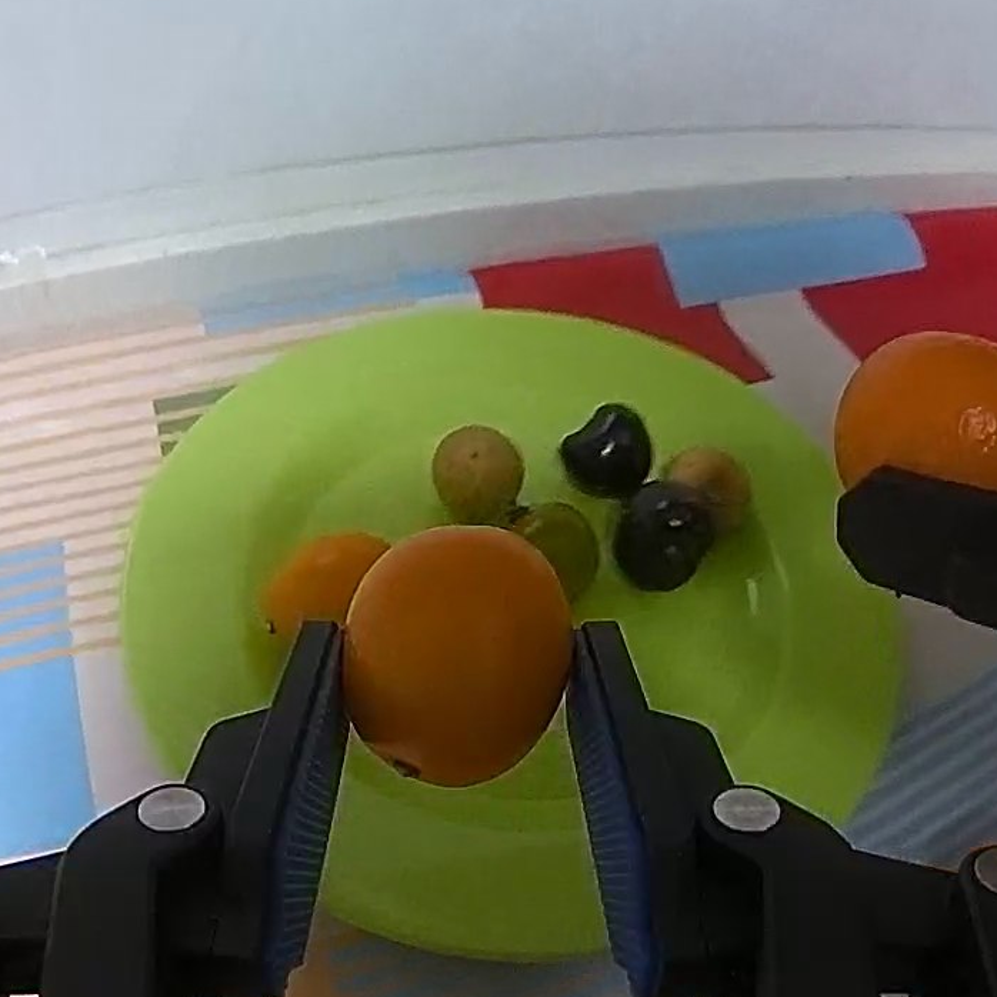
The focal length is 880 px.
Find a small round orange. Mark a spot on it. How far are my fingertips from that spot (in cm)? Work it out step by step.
Where the fingertips would meet: pixel (455, 651), depth ≈ 13.1 cm
Small round orange: pixel (320, 577), depth ≈ 21.4 cm
Forward = object depth − fingertip depth = 21.4 − 13.1 = 8.3 cm
Right of the fingertips ≈ -3.4 cm
Down from the fingertips ≈ 0.4 cm
Total distance = √(forward² + right² + down²) = √(8.3² + (-3.4)² + 0.4²) = 9.0 cm
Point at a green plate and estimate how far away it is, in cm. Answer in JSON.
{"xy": [772, 649], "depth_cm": 23.2}
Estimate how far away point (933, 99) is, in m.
0.396
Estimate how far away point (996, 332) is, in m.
0.373
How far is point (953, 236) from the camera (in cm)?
41.6
